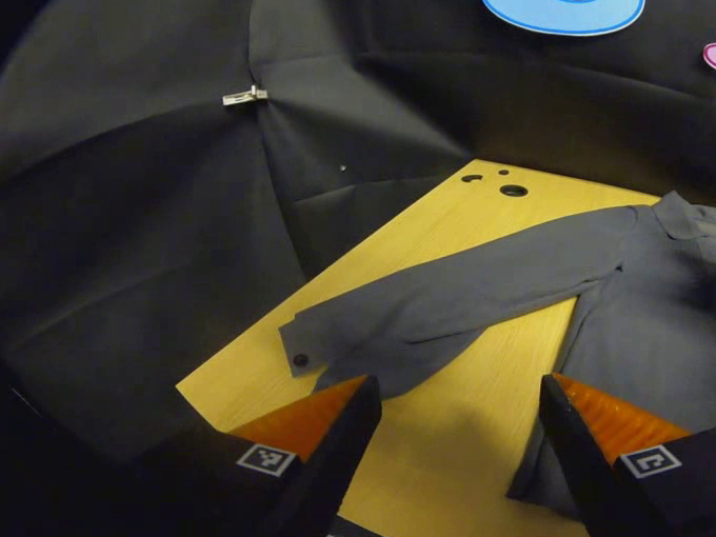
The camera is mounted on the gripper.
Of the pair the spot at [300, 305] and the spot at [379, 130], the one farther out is the spot at [379, 130].
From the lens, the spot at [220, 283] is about 71.4 cm away.
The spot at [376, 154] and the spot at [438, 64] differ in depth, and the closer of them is the spot at [438, 64].
